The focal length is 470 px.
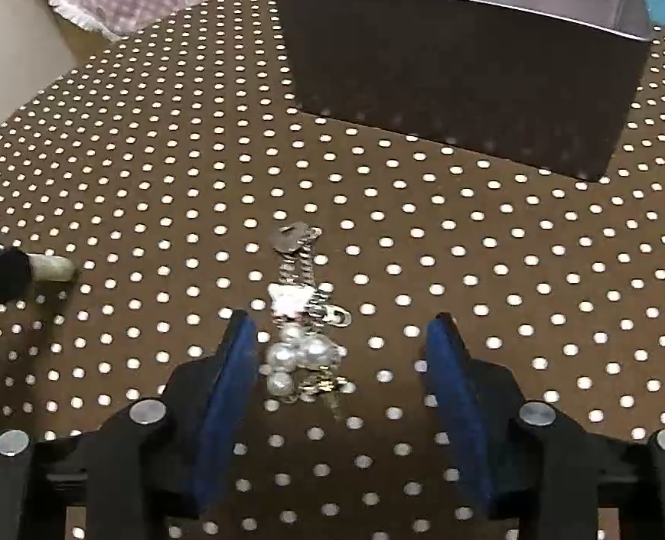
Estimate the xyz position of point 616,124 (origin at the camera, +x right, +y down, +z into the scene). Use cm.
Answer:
(10.3, -5.0, 14.3)

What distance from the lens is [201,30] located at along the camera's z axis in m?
0.267

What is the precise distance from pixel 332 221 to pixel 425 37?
0.076m

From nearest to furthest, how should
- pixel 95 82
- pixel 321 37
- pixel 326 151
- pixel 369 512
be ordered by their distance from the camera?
pixel 369 512, pixel 321 37, pixel 326 151, pixel 95 82

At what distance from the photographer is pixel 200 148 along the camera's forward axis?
0.676ft

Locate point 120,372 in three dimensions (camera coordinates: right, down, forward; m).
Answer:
(-0.074, 0.038, 0.152)

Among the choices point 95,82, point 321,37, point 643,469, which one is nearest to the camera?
point 643,469

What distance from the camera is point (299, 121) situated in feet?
0.680

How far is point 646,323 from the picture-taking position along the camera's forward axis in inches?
5.35

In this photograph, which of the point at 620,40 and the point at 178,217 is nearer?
the point at 620,40

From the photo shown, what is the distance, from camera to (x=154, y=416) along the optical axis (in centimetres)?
7.7

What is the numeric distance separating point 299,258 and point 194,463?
0.105 meters

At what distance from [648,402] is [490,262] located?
7.5cm

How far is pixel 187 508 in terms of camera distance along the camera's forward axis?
6.8cm

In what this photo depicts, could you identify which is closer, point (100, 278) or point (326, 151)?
point (100, 278)

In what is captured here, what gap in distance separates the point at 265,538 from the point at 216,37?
0.265 metres

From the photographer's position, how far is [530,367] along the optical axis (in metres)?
0.137

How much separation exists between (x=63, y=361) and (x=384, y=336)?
0.389 feet

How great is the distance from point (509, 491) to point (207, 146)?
0.188 m

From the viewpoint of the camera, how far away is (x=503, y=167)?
0.587ft

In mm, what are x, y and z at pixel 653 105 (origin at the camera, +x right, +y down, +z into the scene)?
(163, -78, 188)

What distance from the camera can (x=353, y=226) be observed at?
0.173 metres

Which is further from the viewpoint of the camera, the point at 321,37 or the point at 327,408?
the point at 321,37
